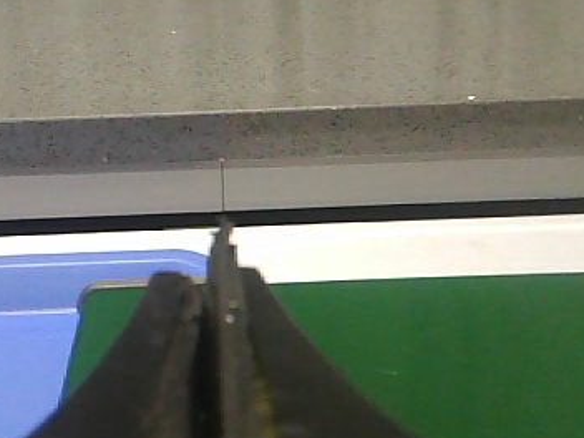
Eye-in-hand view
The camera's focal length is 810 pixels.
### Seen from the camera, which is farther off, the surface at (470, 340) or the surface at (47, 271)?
The surface at (47, 271)

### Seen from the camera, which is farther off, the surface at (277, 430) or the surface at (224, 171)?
The surface at (224, 171)

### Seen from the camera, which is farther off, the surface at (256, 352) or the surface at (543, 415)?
The surface at (543, 415)

